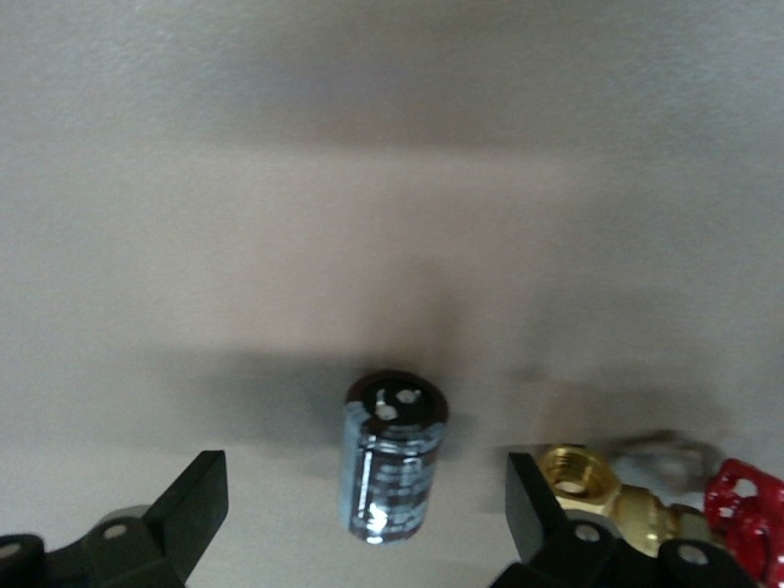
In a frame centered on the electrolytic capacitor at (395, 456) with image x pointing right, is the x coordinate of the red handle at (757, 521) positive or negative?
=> positive
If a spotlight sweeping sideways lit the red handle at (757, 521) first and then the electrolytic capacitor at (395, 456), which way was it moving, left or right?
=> left
